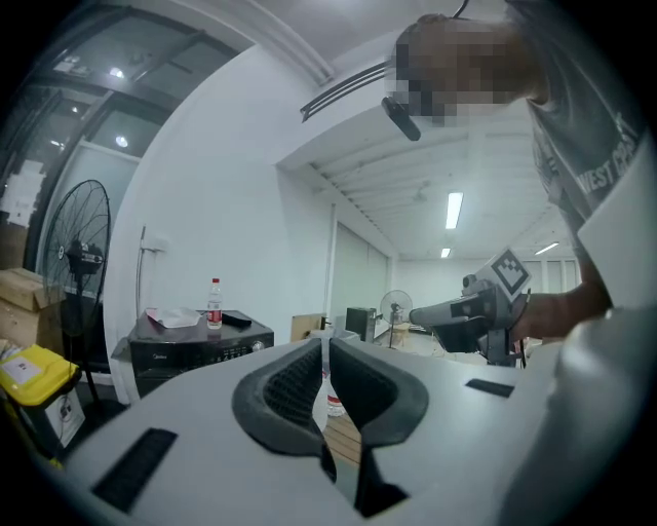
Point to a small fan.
(395, 307)
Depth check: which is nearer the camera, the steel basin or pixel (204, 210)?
There isn't a steel basin in this view.
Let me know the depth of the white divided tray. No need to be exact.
I'd need a view that shows the white divided tray, and this one doesn't.
